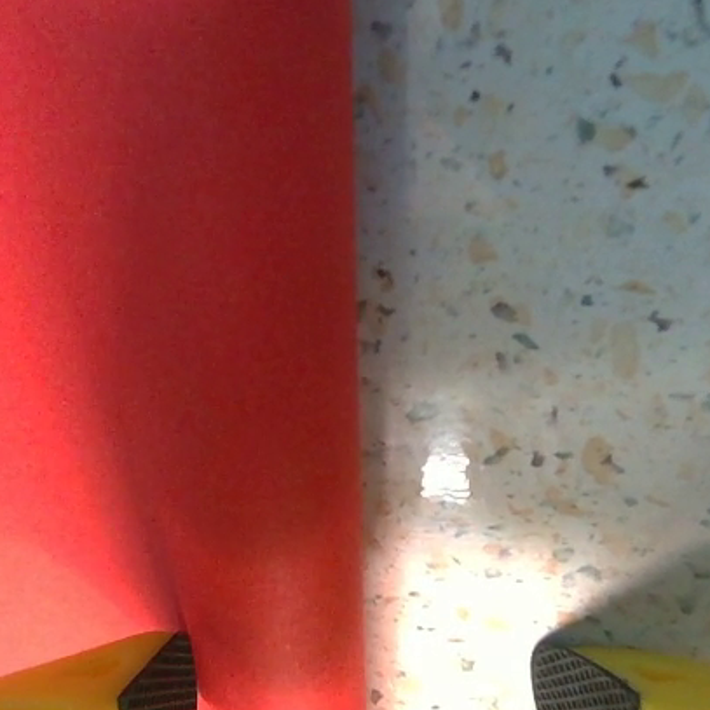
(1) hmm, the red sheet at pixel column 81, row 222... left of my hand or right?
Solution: Left.
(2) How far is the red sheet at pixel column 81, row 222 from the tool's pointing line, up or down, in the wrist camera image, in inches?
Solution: Up: 2.3 inches.
